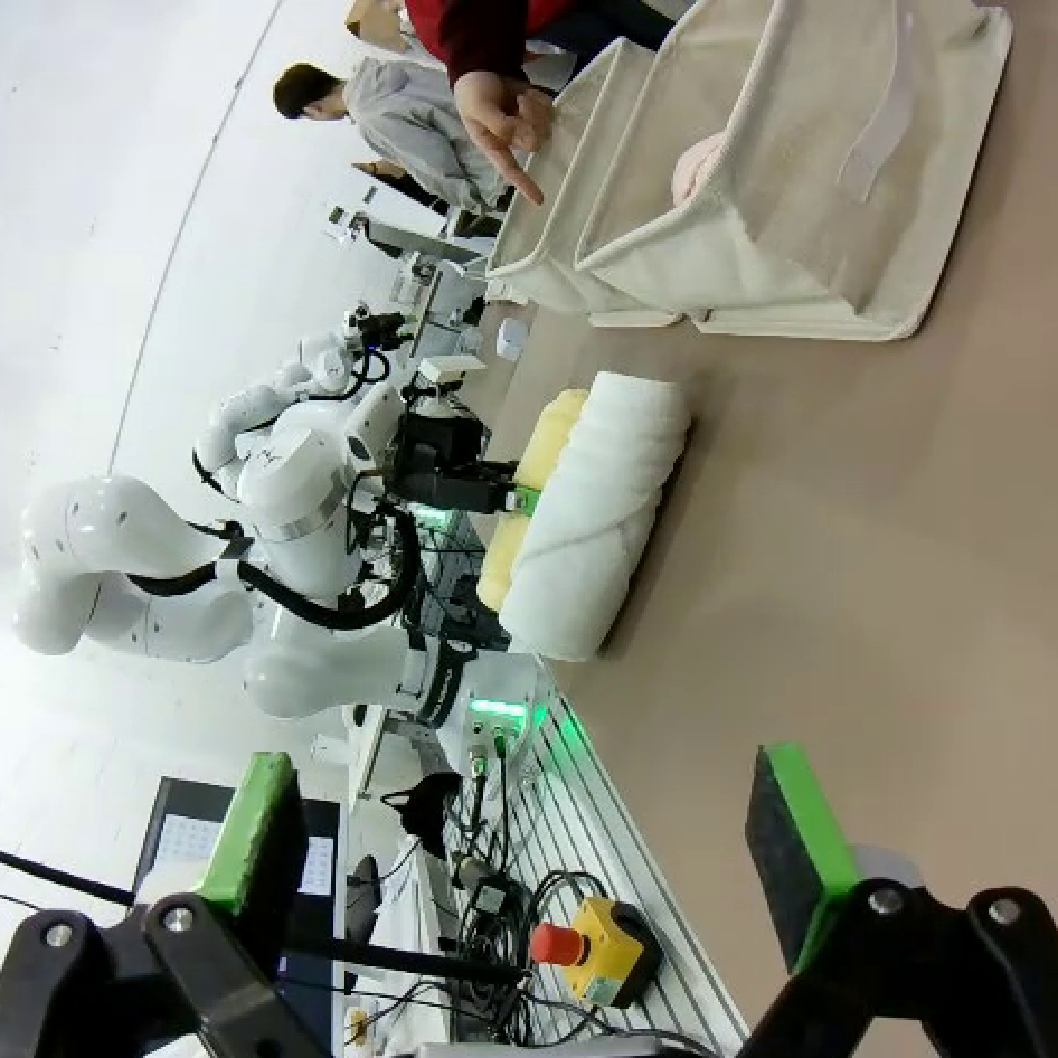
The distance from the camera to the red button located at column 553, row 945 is 648 mm.
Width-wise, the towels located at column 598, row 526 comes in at 83 mm.
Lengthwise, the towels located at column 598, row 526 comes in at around 214 mm.
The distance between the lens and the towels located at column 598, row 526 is 563 mm.
